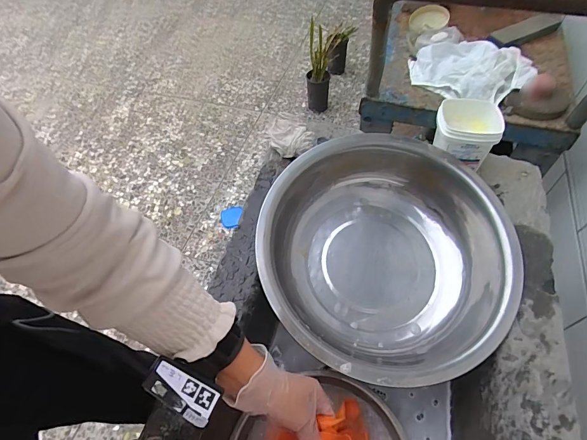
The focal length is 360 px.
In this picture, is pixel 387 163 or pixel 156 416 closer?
pixel 156 416

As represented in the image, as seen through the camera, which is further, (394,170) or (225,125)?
(225,125)

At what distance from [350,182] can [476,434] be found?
0.415 metres

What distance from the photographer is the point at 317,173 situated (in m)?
0.622

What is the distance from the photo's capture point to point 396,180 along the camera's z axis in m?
0.619

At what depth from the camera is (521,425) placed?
41.4cm

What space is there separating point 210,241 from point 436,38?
103.7 cm

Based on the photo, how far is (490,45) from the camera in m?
0.825

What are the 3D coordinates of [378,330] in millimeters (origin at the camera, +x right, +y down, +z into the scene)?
(138, 180, 576)

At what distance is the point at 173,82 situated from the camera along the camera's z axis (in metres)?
2.089

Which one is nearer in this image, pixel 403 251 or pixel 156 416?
pixel 156 416

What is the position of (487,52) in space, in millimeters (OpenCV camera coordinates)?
(448, -387, 820)

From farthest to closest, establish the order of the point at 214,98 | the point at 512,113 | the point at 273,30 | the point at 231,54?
the point at 273,30 > the point at 231,54 > the point at 214,98 > the point at 512,113

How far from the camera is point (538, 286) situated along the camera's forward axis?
505 millimetres

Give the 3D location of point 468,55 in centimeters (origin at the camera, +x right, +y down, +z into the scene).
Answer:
(41.2, -38.9, 83.9)

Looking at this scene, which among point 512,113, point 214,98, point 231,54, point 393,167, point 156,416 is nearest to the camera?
point 156,416

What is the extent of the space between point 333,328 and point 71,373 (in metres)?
0.393

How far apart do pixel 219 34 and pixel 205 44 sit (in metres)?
0.153

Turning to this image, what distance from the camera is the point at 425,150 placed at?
59.3cm

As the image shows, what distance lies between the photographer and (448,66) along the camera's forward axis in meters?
0.837

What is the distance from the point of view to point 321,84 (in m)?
1.817

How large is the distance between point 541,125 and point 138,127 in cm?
177.9

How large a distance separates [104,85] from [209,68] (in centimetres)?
61.6
